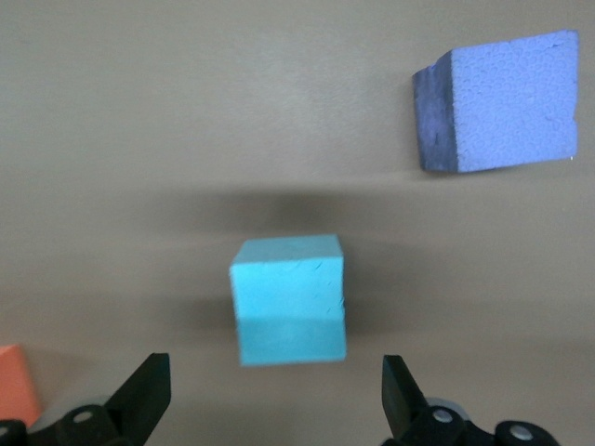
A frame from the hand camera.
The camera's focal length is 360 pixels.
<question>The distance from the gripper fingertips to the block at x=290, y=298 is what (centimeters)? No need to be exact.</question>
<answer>4</answer>
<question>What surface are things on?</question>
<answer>A plain, smooth grey-beige surface</answer>
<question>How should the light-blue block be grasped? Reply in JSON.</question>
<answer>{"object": "light-blue block", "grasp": "pinch two opposite side faces", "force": "gentle", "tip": "line the fingers up with the flat sides before closing"}</answer>
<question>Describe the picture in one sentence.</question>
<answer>Seen from above between two black gripper fingers, a light-blue block and a darker periwinkle-blue block sit on a plain greyish surface, with part of an orange block at the left edge.</answer>
